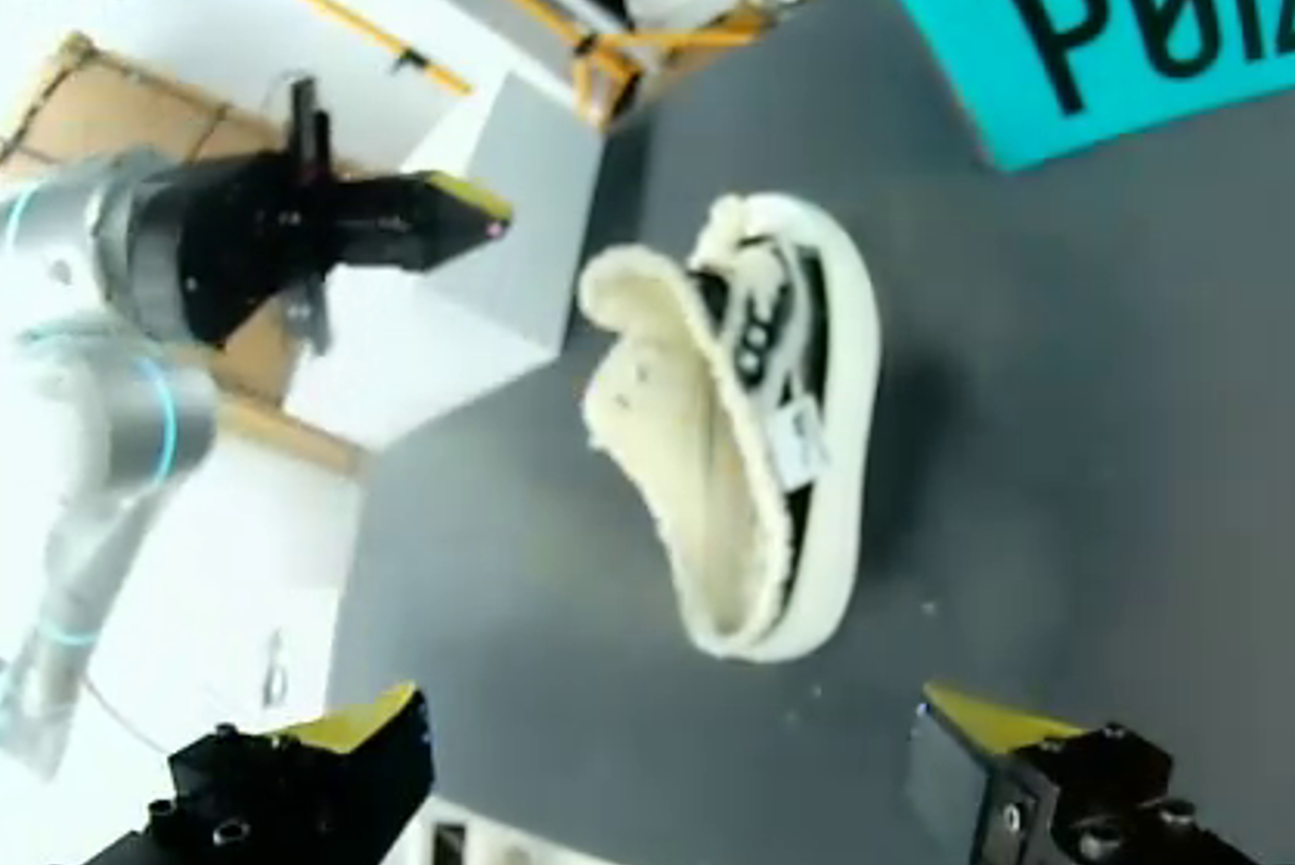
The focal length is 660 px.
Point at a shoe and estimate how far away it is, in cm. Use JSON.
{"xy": [751, 420], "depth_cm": 26.4}
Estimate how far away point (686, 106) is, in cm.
55.6
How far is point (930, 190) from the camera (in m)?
0.336
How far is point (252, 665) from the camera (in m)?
1.256
